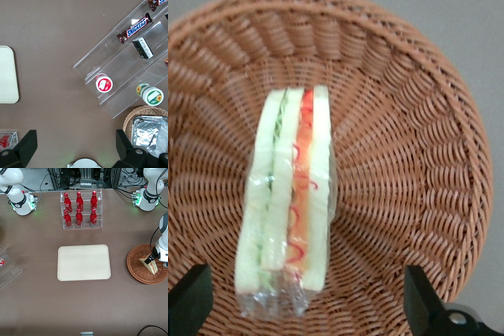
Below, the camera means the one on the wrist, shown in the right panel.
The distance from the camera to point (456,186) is 25.3 centimetres.
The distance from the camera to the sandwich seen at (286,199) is 19.2 centimetres.
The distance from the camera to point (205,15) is 21.8 centimetres.
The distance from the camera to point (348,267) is 29.3 centimetres.
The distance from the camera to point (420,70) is 23.0 centimetres.
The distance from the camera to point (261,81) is 26.8 centimetres.
